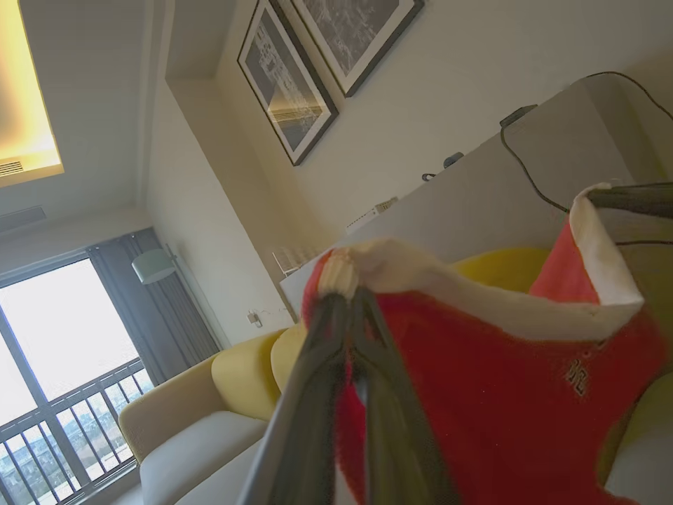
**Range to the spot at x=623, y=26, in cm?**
68.6 cm

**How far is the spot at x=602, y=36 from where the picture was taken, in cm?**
72.0 cm

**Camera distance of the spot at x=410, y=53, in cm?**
110.2 cm

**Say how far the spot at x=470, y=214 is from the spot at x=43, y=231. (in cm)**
384.5 cm

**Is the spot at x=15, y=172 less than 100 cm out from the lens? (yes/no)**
No

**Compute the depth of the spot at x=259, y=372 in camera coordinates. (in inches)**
61.7 in

